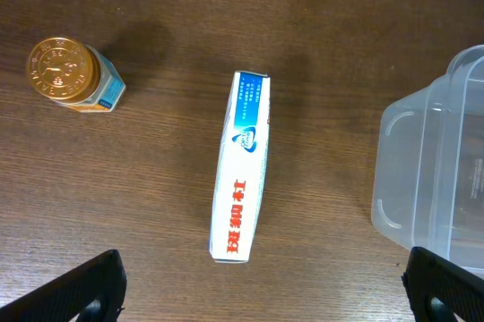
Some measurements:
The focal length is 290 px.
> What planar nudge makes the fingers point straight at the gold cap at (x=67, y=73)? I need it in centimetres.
left 12.0 cm; up 4.4 cm
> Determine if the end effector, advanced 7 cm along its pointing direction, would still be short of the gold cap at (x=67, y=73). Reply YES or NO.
YES
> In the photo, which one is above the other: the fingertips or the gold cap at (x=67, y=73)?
the gold cap at (x=67, y=73)
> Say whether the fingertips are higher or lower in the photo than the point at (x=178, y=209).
lower
